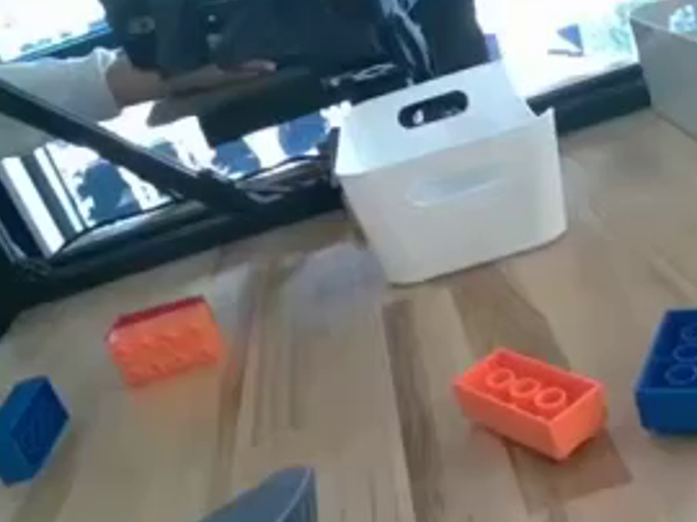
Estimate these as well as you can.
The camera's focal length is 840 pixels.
To push the white bin seen at (455, 177) off the farther of the photo's left and right edges, which side of it do I poke, left or right?
=> right
Suppose the image is cut down the middle and the two halves trade places. Would the part of the white bin seen at (455, 177) then sit in the right-hand half?
=> no
